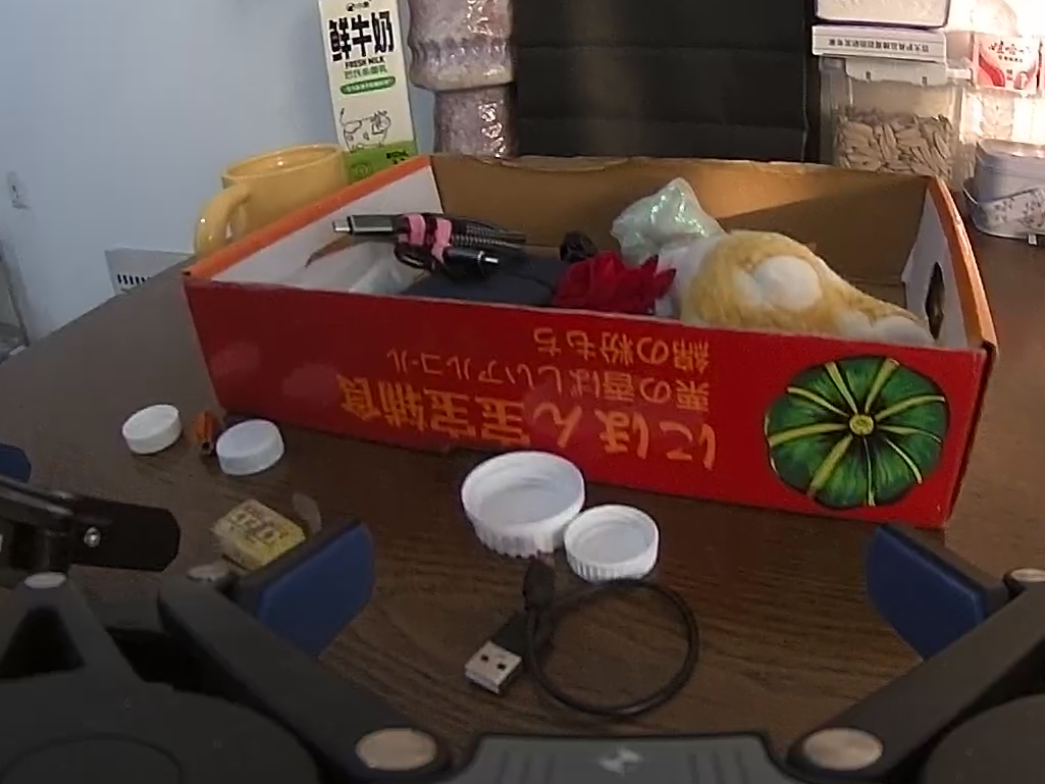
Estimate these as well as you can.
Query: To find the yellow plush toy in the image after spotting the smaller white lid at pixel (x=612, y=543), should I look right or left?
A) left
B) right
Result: B
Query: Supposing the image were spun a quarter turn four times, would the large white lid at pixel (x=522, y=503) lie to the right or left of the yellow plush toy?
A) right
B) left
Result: B
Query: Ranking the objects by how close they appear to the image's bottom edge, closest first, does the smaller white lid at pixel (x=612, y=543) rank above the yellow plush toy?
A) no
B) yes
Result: B
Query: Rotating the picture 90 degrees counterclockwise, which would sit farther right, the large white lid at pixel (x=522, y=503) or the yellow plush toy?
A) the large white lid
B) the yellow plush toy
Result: A
